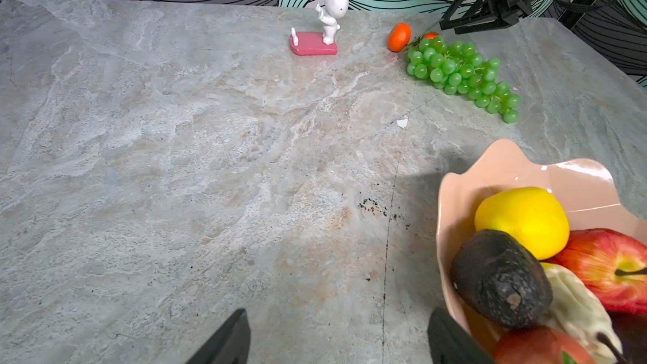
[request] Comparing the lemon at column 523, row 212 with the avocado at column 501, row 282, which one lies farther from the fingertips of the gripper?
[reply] The lemon.
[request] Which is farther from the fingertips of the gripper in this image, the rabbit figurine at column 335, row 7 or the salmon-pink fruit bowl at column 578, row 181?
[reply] The rabbit figurine.
